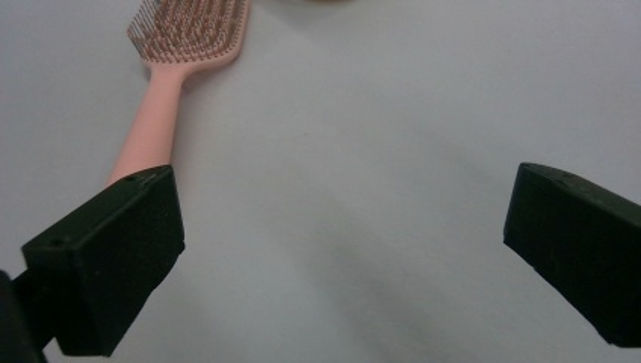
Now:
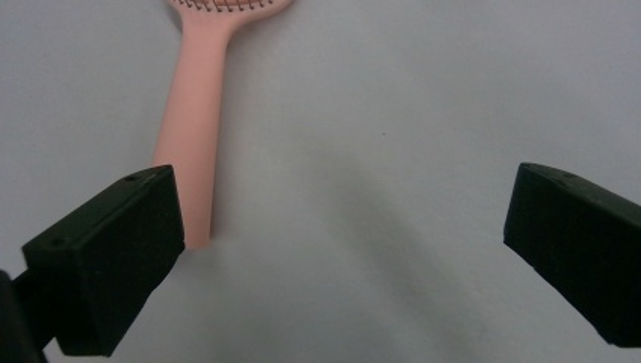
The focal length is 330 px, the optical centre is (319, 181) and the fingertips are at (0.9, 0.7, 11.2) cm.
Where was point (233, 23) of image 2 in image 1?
[188, 68]
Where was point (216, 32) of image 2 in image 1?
[174, 73]
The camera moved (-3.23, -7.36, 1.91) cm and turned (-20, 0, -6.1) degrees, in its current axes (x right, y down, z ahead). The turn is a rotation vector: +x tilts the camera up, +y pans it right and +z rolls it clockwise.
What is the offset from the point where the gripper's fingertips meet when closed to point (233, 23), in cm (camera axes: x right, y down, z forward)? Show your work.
Match in image 1: (188, 68)
Lens distortion: small
Corrected for the turn = (188, 68) rotated by (20, 0, 6.1) degrees = (181, -103)
Disparity in y = -103 - 23 = -126 px
Pixels from centre = -103 - 181 = -284 px
Depth = (focal length * move down - pixels from centre * move ahead) / disparity = (330 * (-7.36) - (-284) * 1.91) / (-126) = (-2428.8 - (-542.44)) / (-126) = -1886.36 / (-126) = 15.0 cm
Right of the camera = (x - centre x) * depth / focal length = (233 - 319) * 15.0 / 330 = -3.9 cm
Down from the camera = (y - centre y) * depth / focal length = (23 - 181) * 15.0 / 330 = -7.2 cm
From the fingertips = (right, down, depth) - fingertips = (-3.9, -7.2, 15.0) - (0.9, 0.7, 11.2) = (-4.8, -7.9, 3.8) cm
Is that point where the fingertips would close? no
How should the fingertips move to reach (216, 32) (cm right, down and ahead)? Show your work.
Match in image 1: (174, 73)
Lens distortion: small
Corrected for the turn = (174, 73) rotated by (20, 0, 6.1) degrees = (164, -98)
Disparity in y = -98 - 32 = -130 px
Pixels from centre = -98 - 181 = -279 px
Depth = (focal length * move down - pixels from centre * move ahead) / disparity = (330 * (-7.36) - (-279) * 1.91) / (-130) = (-2428.8 - (-532.89)) / (-130) = -1895.91 / (-130) = 14.6 cm
Right of the camera = (x - centre x) * depth / focal length = (216 - 319) * 14.6 / 330 = -4.6 cm
Down from the camera = (y - centre y) * depth / focal length = (32 - 181) * 14.6 / 330 = -6.6 cm
From the fingertips = (right, down, depth) - fingertips = (-4.6, -6.6, 14.6) - (0.9, 0.7, 11.2) = (-5.5, -7.3, 3.4) cm
Is that point where the fingertips would close? no
